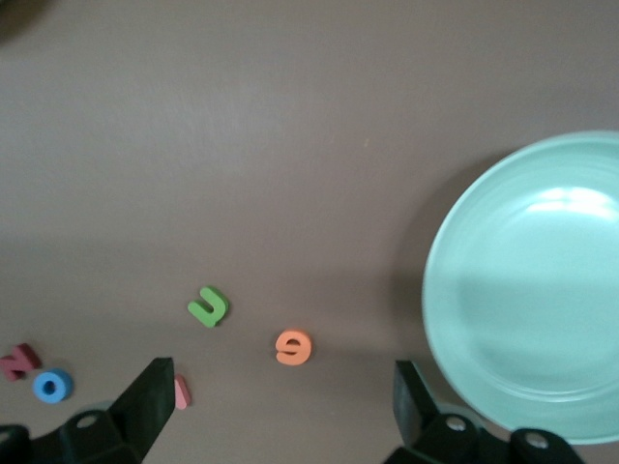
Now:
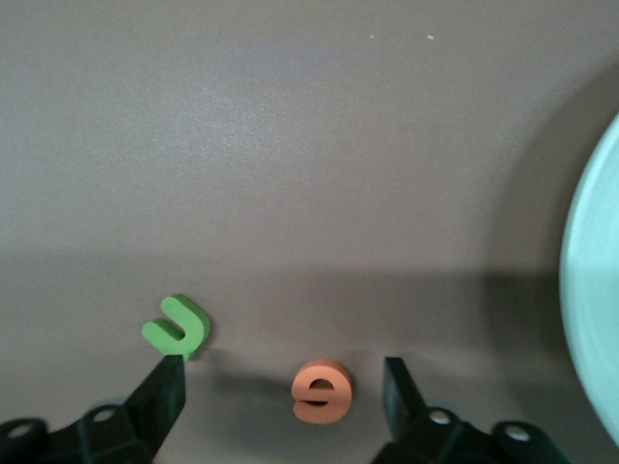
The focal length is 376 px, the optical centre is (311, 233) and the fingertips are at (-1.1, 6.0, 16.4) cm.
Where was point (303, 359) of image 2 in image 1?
[283, 327]
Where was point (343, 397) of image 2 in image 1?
[306, 350]
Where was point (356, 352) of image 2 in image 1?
[314, 324]
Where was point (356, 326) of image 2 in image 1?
[314, 309]
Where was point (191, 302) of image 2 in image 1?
[217, 291]
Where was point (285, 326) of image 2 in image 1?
[274, 307]
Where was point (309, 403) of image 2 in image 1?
[285, 353]
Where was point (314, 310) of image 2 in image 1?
[291, 298]
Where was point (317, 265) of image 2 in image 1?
[294, 270]
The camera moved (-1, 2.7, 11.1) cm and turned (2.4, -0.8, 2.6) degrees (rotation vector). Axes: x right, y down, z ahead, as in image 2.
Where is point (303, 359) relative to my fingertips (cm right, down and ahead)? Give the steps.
In image 1: (283, 327)
Lens distortion: small
Corrected for the turn = (283, 327) rotated by (-2.4, 0.8, -2.6) degrees = (293, 345)
Shift in y = 345 - 359 = -14 px
Pixels from centre = 345 - 233 = 112 px
Depth = (focal length * move down - pixels from centre * move ahead) / shift = (376 * 2.7 - 112 * 11.1) / (-14) = (1015.2 - 1243.2) / (-14) = -228 / (-14) = 16.3 cm
Right of the camera = (x - centre x) * depth / focal length = (303 - 311) * 16.3 / 376 = -0.3 cm
Down from the camera = (y - centre y) * depth / focal length = (359 - 233) * 16.3 / 376 = 5.5 cm
From the fingertips = (right, down, depth) - fingertips = (-0.3, 5.5, 16.3) - (-1.1, 6.0, 16.4) = (0.8, -0.5, -0.1) cm
Between the fingers? yes
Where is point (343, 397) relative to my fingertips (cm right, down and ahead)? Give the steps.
In image 1: (306, 350)
Lens distortion: small
Corrected for the turn = (306, 350) rotated by (-2.4, 0.8, -2.6) degrees = (317, 367)
Shift in y = 367 - 397 = -30 px
Pixels from centre = 367 - 233 = 134 px
Depth = (focal length * move down - pixels from centre * move ahead) / shift = (376 * 2.7 - 134 * 11.1) / (-30) = (1015.2 - 1487.4) / (-30) = -472.2 / (-30) = 15.7 cm
Right of the camera = (x - centre x) * depth / focal length = (343 - 311) * 15.7 / 376 = 1.3 cm
Down from the camera = (y - centre y) * depth / focal length = (397 - 233) * 15.7 / 376 = 6.8 cm
From the fingertips = (right, down, depth) - fingertips = (1.3, 6.8, 15.7) - (-1.1, 6.0, 16.4) = (2.4, 0.8, -0.7) cm
Between the fingers? maybe
